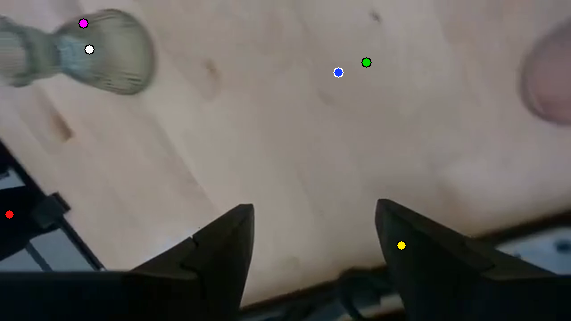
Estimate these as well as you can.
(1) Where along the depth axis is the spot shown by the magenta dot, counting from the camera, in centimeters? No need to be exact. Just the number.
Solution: 22
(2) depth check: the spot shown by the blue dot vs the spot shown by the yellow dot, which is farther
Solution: spot shown by the blue dot
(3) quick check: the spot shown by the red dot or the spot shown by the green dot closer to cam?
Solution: spot shown by the green dot
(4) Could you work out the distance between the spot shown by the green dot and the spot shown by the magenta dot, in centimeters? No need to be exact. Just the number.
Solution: 21
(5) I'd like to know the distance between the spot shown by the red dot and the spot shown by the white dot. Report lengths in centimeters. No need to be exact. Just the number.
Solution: 27
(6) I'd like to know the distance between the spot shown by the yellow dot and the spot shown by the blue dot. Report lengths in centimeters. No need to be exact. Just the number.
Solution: 16
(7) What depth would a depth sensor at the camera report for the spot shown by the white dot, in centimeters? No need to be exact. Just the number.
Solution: 21
